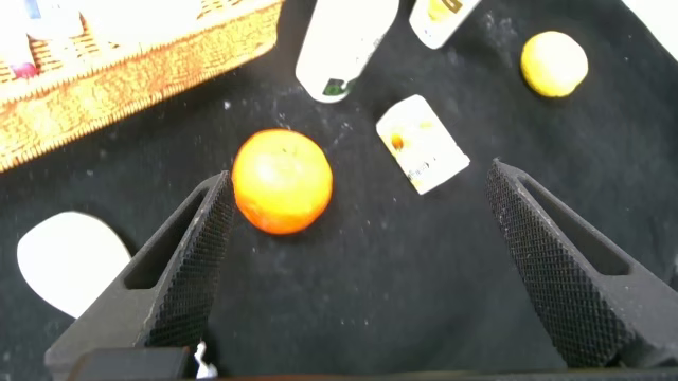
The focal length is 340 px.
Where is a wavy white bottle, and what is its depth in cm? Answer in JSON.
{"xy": [352, 22], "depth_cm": 24.9}
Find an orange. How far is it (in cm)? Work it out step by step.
Pixel: (281, 165)
Opposite edges: (282, 129), (282, 233)
Span in the image = 233 - 129 = 104 px
Actual span: about 7.3 cm
Depth = focal length * actual span / span in the image = 340 * 7.3 / 104 = 23.9 cm
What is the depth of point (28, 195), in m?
0.232
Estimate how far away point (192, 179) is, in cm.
27.0
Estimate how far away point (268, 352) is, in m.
0.246
